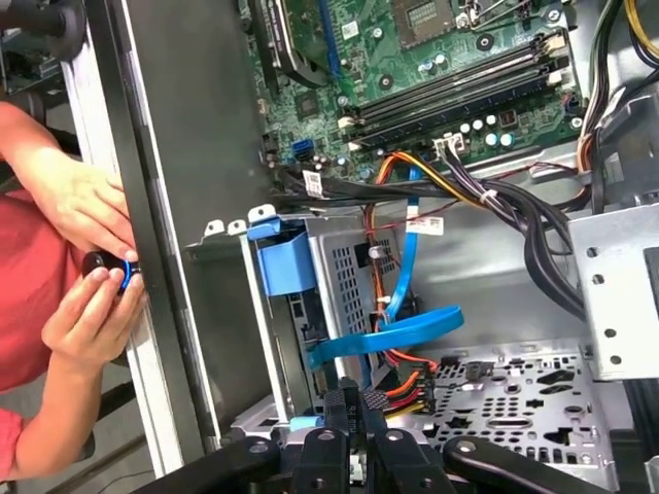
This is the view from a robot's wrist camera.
lens-to-spot at 460,249 distance: 32.8 cm.
the spot at 84,350 vs the spot at 180,388 closest: The spot at 180,388.
depth to the spot at 108,168: 51.0 cm.
